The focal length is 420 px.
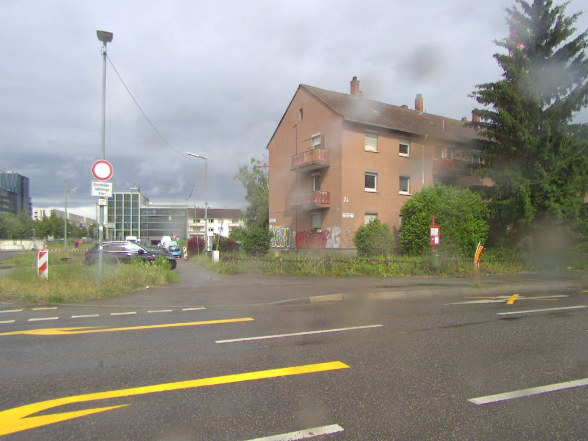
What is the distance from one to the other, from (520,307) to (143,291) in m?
9.10

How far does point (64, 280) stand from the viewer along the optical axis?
10834 mm

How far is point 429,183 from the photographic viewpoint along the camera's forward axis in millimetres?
29246

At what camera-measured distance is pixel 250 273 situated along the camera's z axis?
19.0 metres

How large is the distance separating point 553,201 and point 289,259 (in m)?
17.0

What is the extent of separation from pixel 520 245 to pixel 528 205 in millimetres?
2333

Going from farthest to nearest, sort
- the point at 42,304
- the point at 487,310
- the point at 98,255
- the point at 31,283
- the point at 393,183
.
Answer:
the point at 393,183
the point at 98,255
the point at 31,283
the point at 42,304
the point at 487,310

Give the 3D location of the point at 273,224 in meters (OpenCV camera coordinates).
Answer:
(-1.77, 0.31, 35.32)

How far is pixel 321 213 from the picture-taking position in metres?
30.0

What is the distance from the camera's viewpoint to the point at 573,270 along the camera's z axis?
1860 cm

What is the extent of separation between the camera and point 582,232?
86.6ft

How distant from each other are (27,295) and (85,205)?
2.81 meters

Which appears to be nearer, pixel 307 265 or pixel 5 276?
pixel 5 276

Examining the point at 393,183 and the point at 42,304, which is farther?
the point at 393,183

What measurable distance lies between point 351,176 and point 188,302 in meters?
21.5

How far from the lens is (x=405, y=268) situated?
56.8ft

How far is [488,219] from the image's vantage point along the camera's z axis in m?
29.4

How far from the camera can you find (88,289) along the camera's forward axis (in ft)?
35.3

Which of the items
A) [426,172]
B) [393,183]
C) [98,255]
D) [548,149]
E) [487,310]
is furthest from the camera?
[426,172]

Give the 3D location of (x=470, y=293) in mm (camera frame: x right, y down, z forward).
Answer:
(4728, 1895, 11665)

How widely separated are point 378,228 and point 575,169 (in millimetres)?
14614

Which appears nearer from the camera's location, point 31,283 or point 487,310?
point 487,310

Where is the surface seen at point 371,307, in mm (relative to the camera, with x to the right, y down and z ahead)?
(1598, 1741, 8818)
